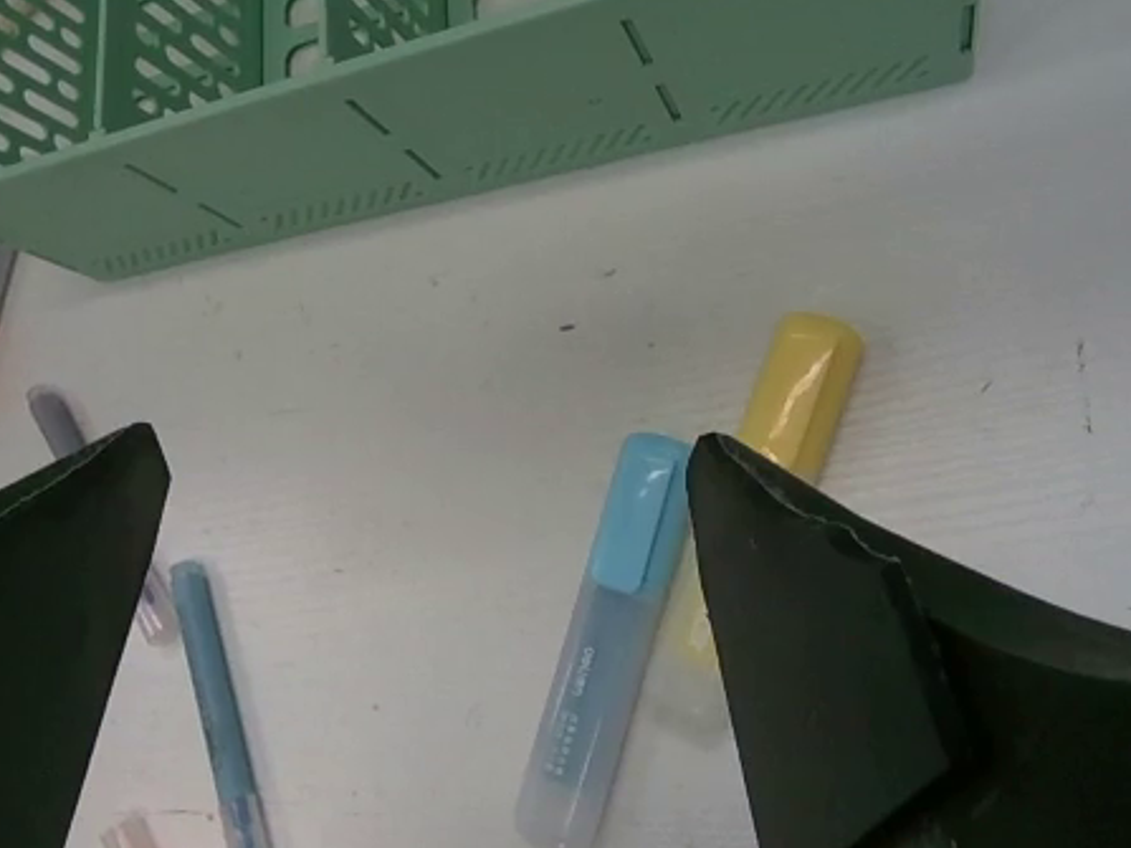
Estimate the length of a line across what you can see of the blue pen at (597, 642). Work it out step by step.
Physical span ≈ 2.4 cm
Endpoints: (569, 634), (649, 657)
Span in pixels = √((649 - 569)² + (657 - 634)²) = 83 px
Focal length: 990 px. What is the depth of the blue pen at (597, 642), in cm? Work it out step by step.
Distance from the camera = focal length · physical span / span in pixels = 990 · 2.4 / 83 = 28.6 cm
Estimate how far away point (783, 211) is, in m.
0.297
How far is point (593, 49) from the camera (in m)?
0.260
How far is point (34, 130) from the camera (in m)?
0.432
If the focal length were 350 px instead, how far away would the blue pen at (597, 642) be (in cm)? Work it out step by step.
Distance from the camera = focal length · physical span / span in pixels = 350 · 2.4 / 83 = 10.1 cm
